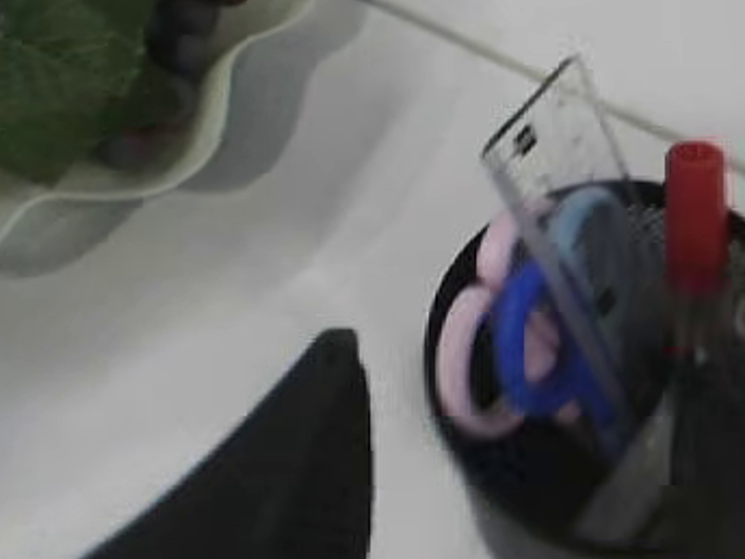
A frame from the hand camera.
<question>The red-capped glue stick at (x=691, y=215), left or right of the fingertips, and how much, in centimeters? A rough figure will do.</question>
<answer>Right 3 cm</answer>
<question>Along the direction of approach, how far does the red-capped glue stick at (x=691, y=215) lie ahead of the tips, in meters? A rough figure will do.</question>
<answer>~0.08 m</answer>
